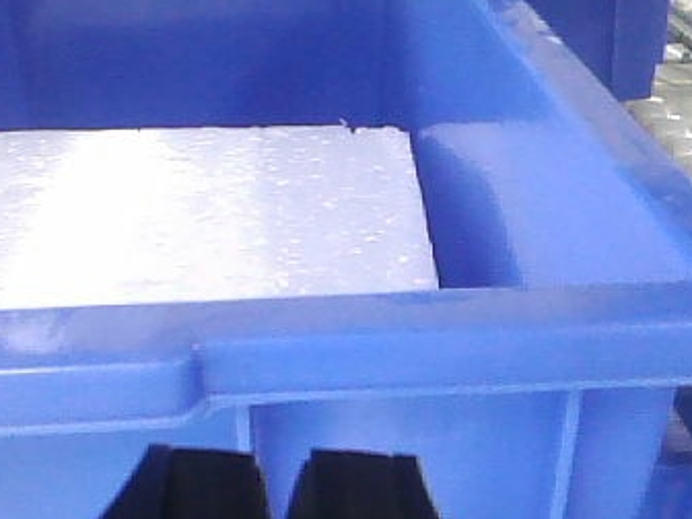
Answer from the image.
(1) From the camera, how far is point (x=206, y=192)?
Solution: 45.9 centimetres.
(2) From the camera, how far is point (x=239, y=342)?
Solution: 19.4 centimetres.
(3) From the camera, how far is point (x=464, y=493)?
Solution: 23.4 centimetres.
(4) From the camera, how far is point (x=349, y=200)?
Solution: 44.9 centimetres.
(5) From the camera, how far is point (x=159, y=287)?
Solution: 37.7 centimetres.
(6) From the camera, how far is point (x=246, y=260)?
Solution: 39.7 centimetres.
